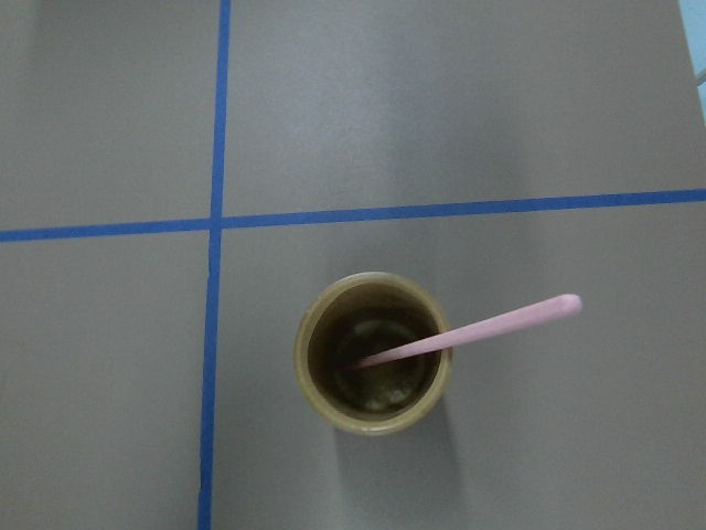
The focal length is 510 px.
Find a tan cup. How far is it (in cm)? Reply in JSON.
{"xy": [368, 314], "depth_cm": 36.5}
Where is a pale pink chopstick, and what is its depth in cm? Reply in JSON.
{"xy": [563, 306], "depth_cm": 18.0}
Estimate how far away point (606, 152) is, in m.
0.41
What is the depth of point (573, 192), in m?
0.41
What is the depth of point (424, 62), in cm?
44.4
